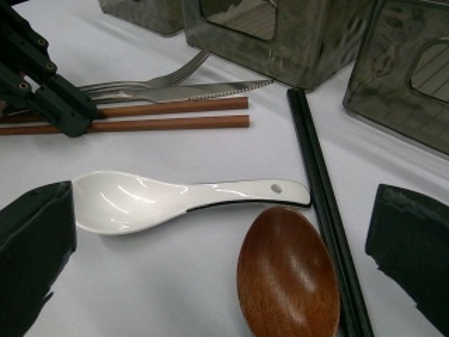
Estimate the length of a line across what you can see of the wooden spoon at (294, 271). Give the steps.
Actual span: about 4.0 cm
Opposite edges: (237, 271), (333, 271)
Span in the image = 333 - 237 = 96 px
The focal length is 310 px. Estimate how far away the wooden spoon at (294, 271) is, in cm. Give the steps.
Depth = focal length * actual span / span in the image = 310 * 4.0 / 96 = 12.9 cm
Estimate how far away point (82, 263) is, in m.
0.160
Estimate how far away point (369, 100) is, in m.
0.194
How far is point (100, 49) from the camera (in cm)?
33.6
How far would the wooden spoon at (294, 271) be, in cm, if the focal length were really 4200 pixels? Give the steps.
Depth = focal length * actual span / span in the image = 4200 * 4.0 / 96 = 175.0 cm
